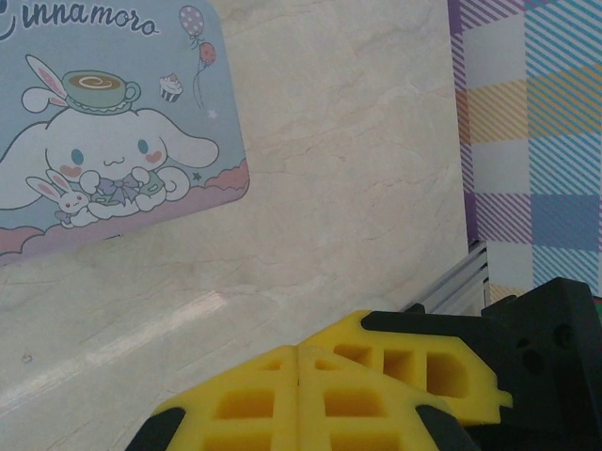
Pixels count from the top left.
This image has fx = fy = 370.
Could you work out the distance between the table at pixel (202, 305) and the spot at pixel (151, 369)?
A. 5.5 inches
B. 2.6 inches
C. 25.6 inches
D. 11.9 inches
B
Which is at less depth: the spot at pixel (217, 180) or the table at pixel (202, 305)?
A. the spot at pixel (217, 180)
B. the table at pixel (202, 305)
A
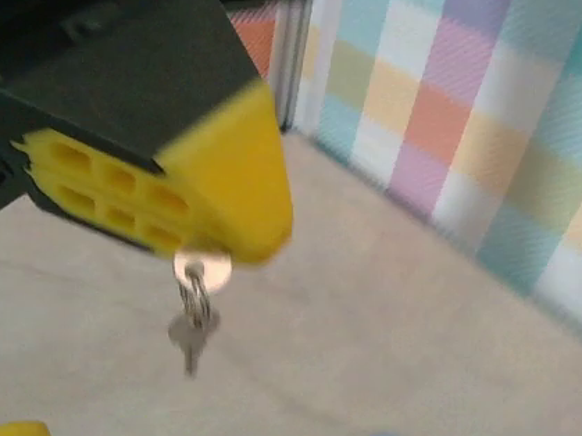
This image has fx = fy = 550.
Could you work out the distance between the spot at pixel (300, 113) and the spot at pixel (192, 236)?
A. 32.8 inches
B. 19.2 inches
A
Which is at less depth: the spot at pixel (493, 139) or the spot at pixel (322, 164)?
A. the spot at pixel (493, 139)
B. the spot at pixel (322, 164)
A
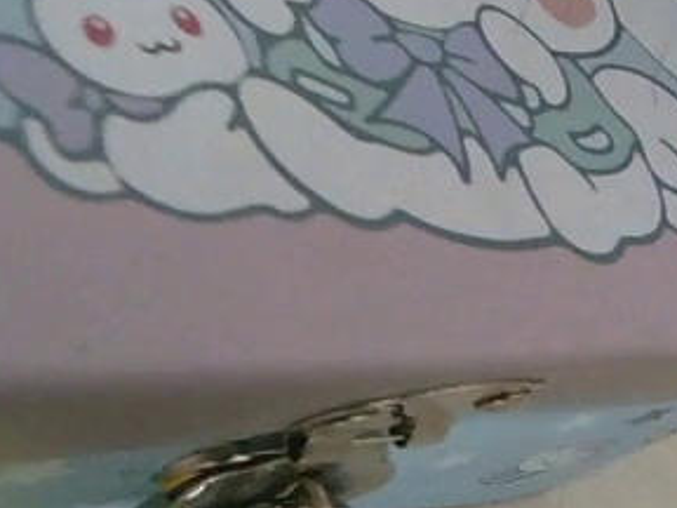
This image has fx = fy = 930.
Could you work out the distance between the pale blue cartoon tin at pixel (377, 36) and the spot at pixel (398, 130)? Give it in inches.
0.3 inches
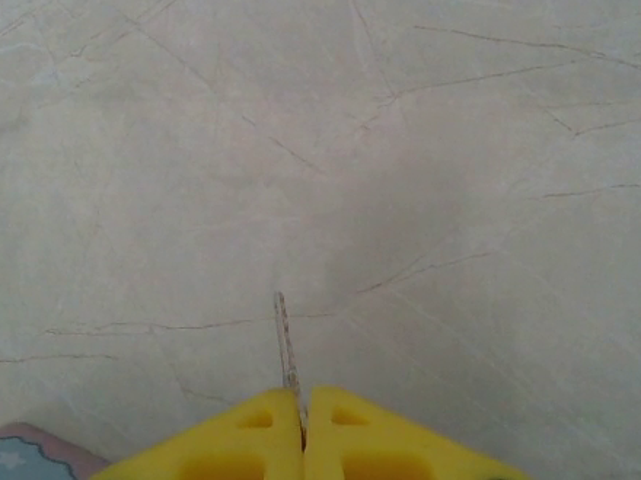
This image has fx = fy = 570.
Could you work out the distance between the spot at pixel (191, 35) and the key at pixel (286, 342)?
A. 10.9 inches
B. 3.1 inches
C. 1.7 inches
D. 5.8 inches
B
